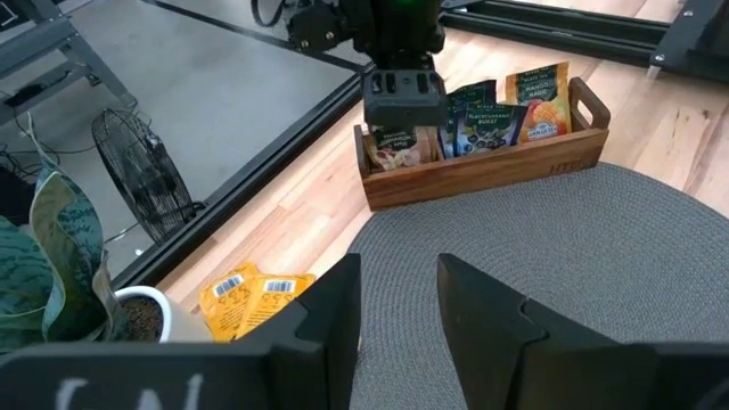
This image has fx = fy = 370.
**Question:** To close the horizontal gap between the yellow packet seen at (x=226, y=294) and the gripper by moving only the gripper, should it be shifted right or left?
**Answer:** left

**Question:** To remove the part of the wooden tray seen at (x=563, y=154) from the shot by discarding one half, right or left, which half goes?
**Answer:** right

